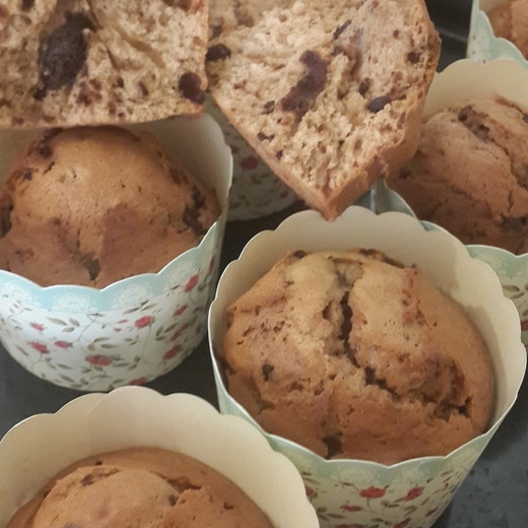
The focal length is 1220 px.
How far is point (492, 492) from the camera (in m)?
0.29
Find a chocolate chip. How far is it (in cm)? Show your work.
Pixel: (63, 53)
Edge pixels: (49, 89), (79, 15)
Apparent size = √((79 − 49)² + (89 − 15)²) = 80 px
Physical size ≈ 1.8 cm
Distance from the camera = focal length × physical size / apparent size = 1220 × 1.8 / 80 = 27.4 cm
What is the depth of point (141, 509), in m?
0.23
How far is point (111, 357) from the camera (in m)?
0.28
